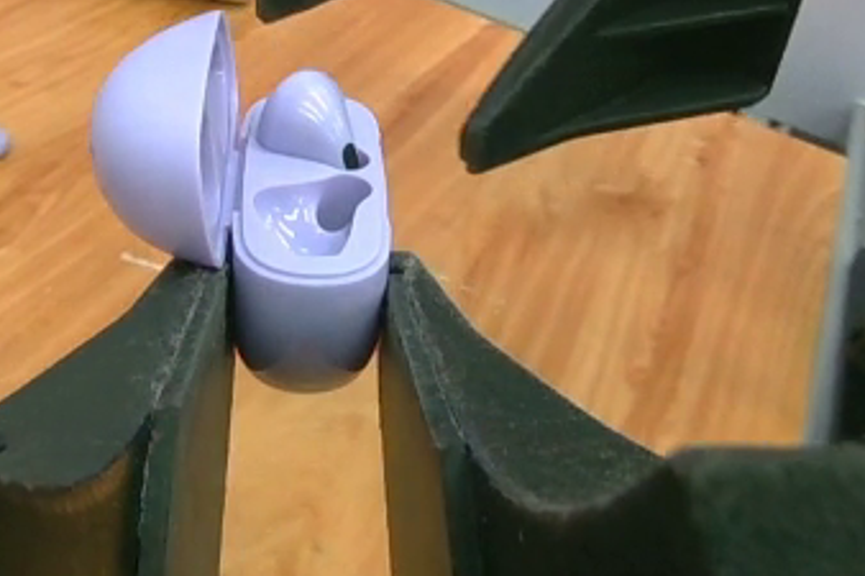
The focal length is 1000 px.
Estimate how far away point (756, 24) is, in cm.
22.1
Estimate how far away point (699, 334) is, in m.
0.494
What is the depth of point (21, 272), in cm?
44.9
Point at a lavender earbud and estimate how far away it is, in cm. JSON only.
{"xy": [305, 113], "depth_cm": 14.1}
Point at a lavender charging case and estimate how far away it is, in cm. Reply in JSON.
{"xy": [185, 172], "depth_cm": 11.9}
